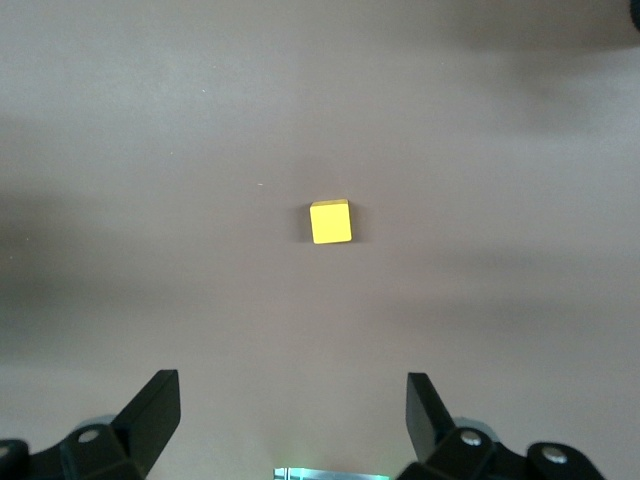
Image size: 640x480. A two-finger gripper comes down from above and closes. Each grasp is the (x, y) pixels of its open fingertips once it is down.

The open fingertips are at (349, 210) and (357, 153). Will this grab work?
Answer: No

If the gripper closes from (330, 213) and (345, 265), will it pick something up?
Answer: No

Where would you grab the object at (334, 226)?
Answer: [[306, 222], [356, 217]]

